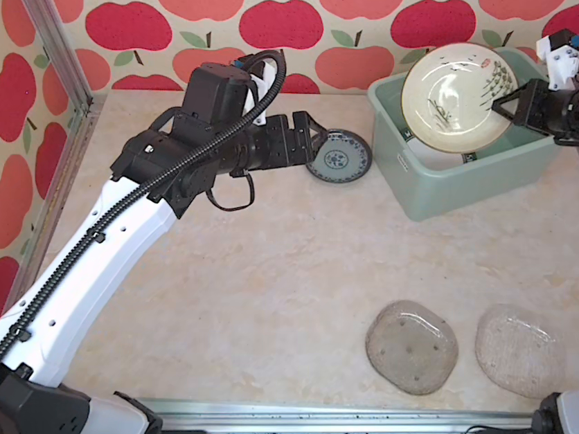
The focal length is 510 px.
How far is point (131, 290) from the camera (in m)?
0.92
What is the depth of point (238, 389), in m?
0.82
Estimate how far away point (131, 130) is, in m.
1.18
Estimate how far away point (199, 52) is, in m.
1.17
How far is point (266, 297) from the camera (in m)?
0.92
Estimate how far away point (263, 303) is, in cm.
91.4
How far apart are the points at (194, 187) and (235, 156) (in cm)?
8.9
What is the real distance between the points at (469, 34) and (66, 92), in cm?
95.5
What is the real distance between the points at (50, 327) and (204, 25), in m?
0.82
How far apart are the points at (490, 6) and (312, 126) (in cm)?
64.5
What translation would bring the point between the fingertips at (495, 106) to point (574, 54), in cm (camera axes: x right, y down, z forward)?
7.7, -6.7, -8.5
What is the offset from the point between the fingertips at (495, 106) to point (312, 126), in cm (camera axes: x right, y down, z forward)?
-28.9, 3.5, -13.4
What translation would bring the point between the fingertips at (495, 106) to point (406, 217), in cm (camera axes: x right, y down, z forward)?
-9.0, 20.4, 23.3
